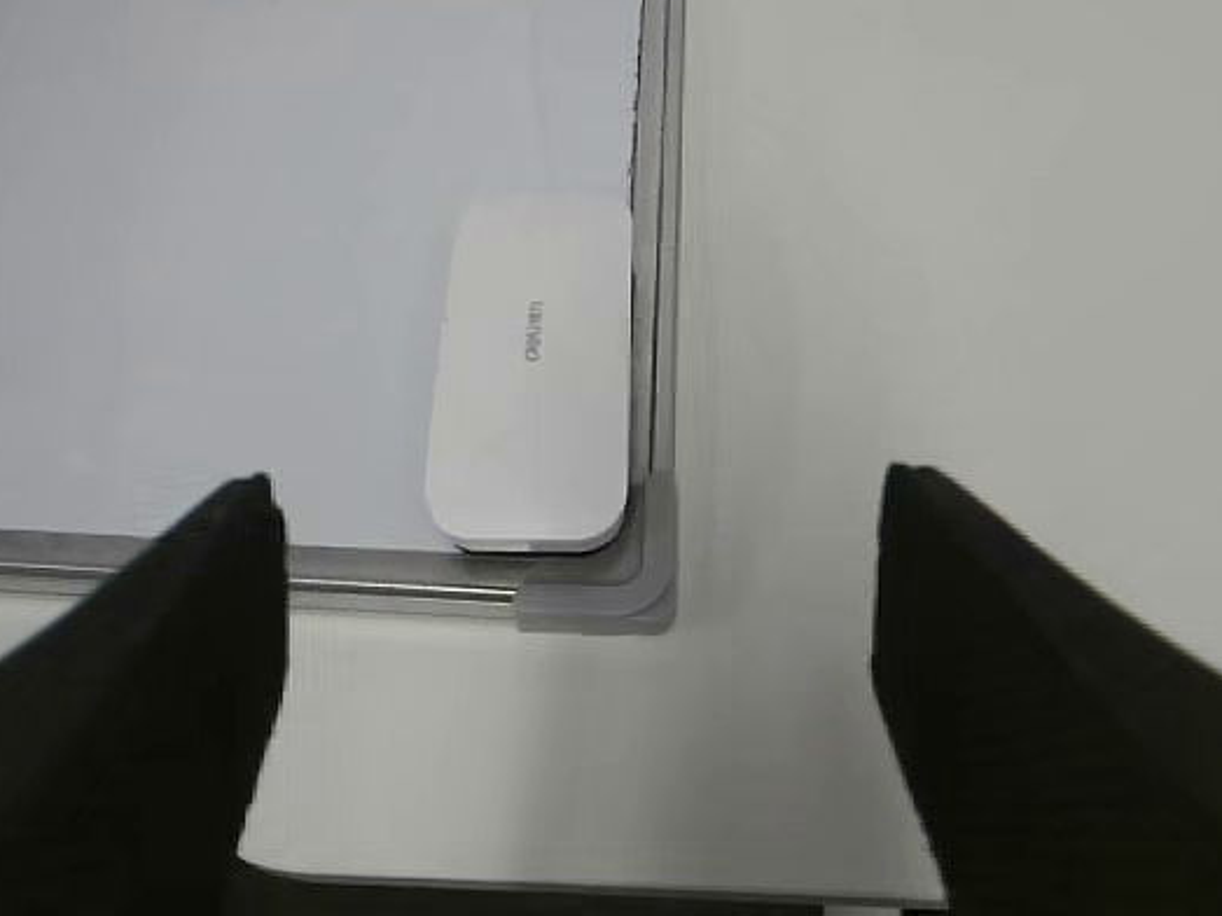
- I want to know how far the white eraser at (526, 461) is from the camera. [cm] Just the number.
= 34.6
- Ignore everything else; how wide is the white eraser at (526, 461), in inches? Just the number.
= 2.4
